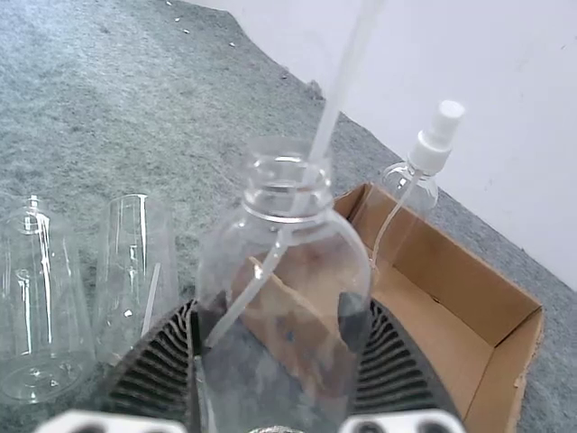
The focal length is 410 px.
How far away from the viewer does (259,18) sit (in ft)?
2.179

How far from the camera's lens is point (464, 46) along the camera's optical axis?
455mm

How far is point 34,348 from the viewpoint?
20.4 centimetres

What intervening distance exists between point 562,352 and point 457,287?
4.66 inches

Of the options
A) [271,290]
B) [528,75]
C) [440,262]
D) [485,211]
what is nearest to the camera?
[271,290]

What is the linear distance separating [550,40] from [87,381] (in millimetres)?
475

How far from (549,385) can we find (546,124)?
10.02 inches

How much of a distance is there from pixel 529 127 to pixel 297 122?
26.2 cm

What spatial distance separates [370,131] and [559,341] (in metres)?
0.337

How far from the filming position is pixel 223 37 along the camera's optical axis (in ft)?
2.182

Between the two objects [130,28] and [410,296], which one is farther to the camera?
[130,28]

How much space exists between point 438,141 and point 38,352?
24.9cm

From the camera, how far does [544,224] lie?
17.41 inches

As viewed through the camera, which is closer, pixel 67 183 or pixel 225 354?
pixel 225 354

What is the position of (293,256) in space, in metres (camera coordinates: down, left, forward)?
(0.010, 0.001, 0.098)

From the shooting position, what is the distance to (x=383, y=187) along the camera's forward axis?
0.285 meters

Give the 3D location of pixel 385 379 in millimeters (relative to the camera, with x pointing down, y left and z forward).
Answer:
(38, -21, 95)

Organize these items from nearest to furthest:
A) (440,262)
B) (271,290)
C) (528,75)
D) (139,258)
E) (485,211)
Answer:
(271,290) < (139,258) < (440,262) < (528,75) < (485,211)

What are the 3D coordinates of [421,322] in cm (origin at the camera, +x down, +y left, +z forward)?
(8.2, -9.7, 31.8)

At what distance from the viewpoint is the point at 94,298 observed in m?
0.237

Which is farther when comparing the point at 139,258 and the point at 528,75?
the point at 528,75

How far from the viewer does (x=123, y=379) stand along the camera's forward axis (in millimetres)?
87

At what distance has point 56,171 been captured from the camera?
0.305m
